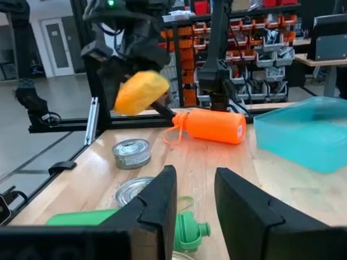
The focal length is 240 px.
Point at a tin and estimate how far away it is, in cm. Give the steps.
Position in the image: (131, 153)
Opposite edges: (115, 157), (149, 149)
Span in the image = √((149 − 115)² + (157 − 149)²) = 35 px
Actual span ≈ 7.5 cm
Distance from the camera = focal length × actual span ÷ span in the image = 240 × 7.5 ÷ 35 = 51.4 cm
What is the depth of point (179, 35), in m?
2.472
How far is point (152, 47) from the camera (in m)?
0.430
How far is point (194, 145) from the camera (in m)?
0.592
